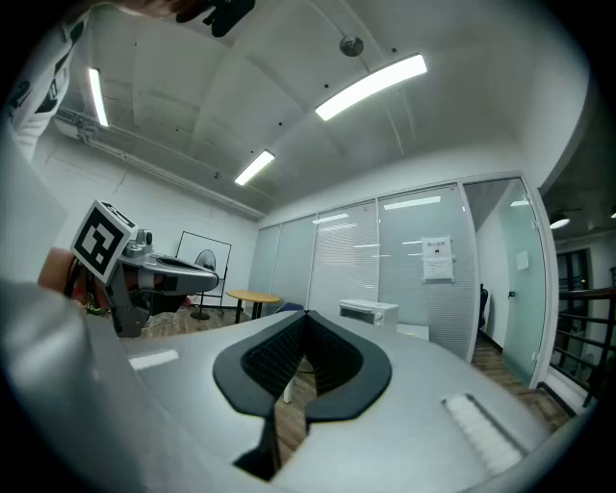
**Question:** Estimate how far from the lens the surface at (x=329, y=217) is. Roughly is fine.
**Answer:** 96 in

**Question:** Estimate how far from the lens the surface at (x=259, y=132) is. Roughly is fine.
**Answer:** 95 in

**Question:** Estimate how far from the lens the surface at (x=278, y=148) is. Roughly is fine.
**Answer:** 107 in

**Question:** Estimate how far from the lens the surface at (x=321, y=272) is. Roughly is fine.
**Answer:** 87 in

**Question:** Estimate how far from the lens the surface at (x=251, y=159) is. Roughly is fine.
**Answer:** 122 in

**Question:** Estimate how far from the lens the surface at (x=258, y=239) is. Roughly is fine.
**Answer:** 158 in

